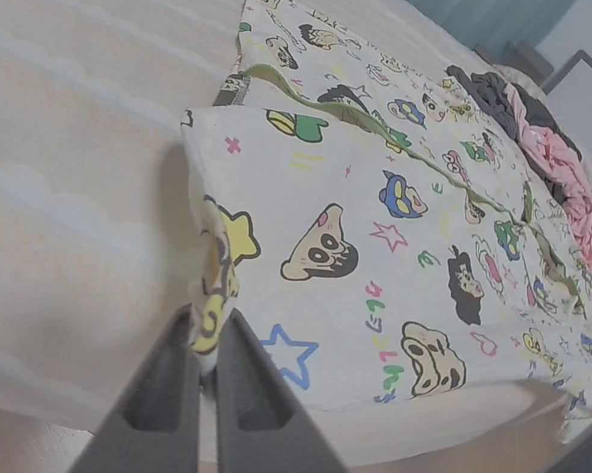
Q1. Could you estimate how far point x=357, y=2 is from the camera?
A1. Depth: 583 millimeters.

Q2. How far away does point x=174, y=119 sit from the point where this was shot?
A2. Close to 157 millimeters.

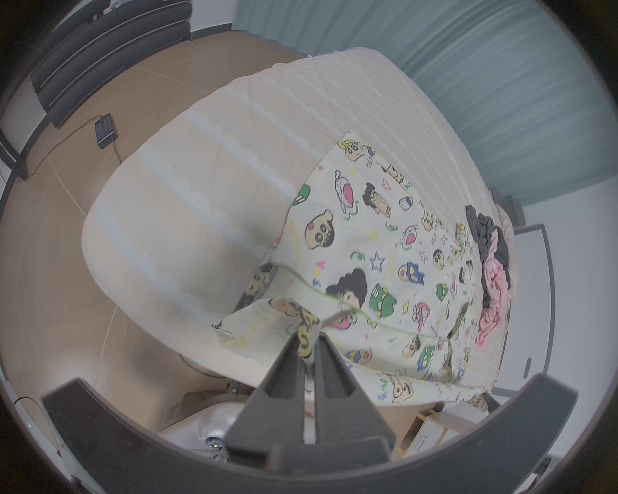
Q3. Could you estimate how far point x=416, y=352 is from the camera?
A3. Depth: 215 millimeters.

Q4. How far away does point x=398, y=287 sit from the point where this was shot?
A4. Close to 217 millimeters.

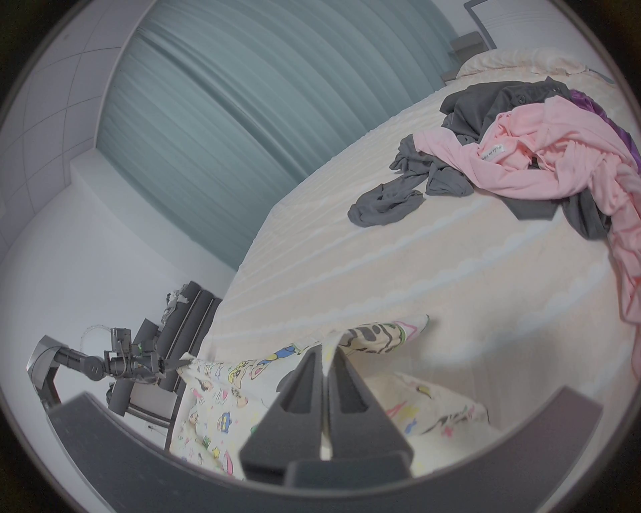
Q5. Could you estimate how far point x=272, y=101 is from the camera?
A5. Depth: 959 millimeters.

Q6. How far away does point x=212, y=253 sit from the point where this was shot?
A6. Close to 2094 millimeters.

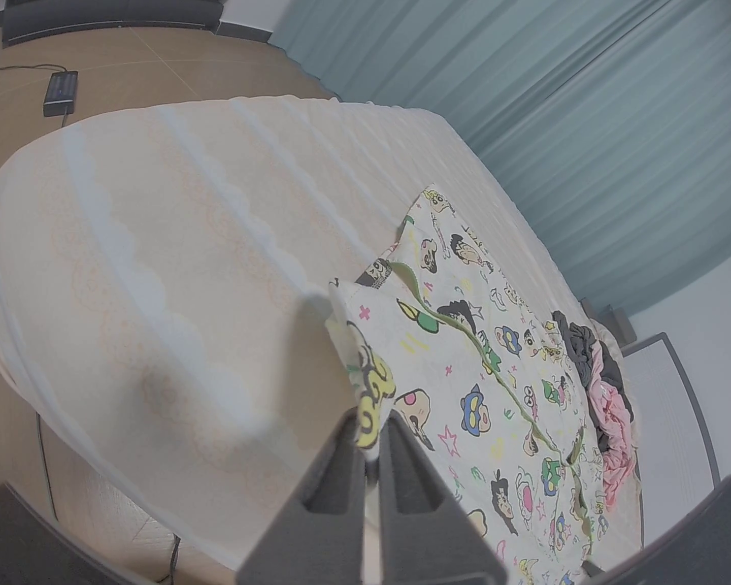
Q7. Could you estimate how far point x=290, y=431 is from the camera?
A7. Depth: 114 millimeters.

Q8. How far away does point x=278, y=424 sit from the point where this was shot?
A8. Close to 112 millimeters.

